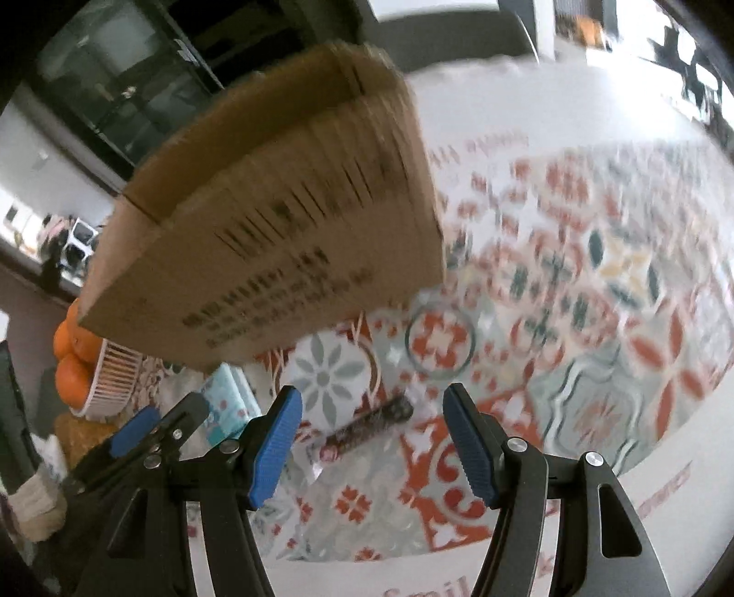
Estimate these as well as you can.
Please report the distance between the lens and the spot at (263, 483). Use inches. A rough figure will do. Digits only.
3

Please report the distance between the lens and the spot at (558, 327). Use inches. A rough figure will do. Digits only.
7

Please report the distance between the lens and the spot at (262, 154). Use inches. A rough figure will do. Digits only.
3

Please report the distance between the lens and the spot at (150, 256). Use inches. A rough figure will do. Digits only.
4

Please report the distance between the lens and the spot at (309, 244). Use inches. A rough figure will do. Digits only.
5

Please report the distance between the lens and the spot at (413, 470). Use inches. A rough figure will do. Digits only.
7

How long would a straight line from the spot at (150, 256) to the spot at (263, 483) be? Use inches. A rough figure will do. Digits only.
4

